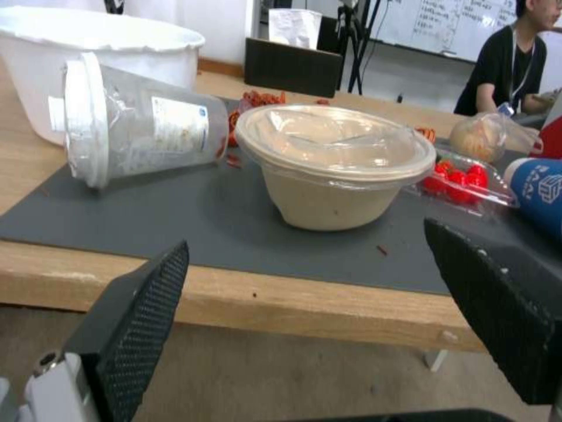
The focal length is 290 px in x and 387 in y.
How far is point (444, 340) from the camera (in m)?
0.22
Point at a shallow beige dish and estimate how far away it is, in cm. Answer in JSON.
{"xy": [332, 180], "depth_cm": 21.3}
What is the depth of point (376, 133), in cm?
33.3
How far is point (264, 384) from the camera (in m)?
1.02
